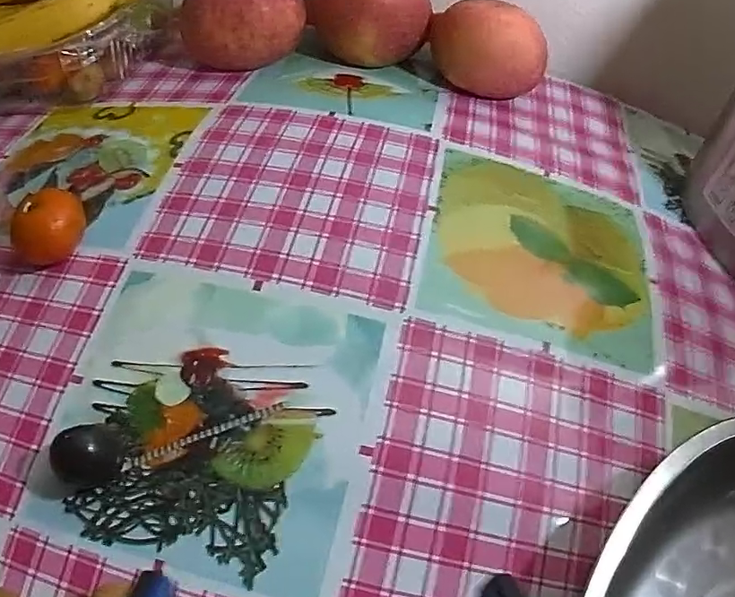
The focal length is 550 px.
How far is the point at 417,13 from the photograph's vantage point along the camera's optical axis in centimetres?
32.1

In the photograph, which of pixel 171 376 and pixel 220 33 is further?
pixel 220 33

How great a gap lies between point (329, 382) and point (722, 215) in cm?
24.8

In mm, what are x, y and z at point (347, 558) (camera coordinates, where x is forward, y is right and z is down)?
(167, -6, 86)

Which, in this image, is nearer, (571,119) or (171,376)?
(171,376)

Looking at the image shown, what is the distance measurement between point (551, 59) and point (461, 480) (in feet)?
1.065

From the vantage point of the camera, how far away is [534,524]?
7.10 inches

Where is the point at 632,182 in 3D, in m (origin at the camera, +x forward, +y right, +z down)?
(0.310, 0.162, -0.080)

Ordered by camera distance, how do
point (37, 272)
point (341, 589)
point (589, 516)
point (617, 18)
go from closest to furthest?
point (341, 589)
point (589, 516)
point (37, 272)
point (617, 18)

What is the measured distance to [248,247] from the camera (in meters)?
0.240

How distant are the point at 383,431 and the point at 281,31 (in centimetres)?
25.6

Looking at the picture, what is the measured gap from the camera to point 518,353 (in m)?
0.222

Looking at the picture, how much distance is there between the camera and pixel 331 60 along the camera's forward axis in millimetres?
355

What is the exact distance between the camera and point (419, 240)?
9.86 inches

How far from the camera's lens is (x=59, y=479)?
6.77 inches

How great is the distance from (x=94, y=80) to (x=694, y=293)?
36.8 centimetres

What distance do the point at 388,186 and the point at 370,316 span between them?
0.078 metres

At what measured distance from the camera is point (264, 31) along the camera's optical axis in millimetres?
310

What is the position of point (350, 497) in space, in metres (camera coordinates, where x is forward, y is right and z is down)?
(0.180, -0.005, 0.068)

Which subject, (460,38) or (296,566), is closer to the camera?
(296,566)

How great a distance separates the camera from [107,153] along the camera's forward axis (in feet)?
0.898

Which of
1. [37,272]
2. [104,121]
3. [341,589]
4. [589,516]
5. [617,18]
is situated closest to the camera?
[341,589]

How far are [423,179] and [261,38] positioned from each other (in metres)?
0.142
